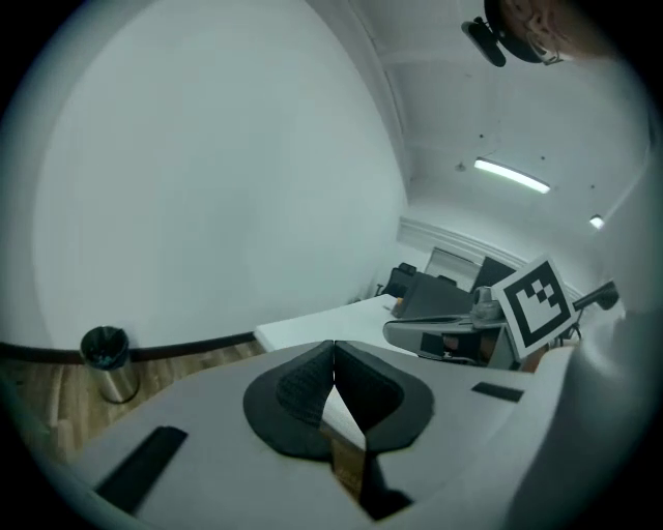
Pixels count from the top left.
- measured depth of the spot at pixel 477,228 (metres): 2.5
- deeper object, the spot at pixel 318,314 vs the spot at pixel 420,265: spot at pixel 420,265
- point-to-point distance the spot at pixel 477,228–the spot at pixel 318,314 (metres): 3.7
- farther target (the spot at pixel 371,241, the spot at pixel 292,133): spot at pixel 371,241
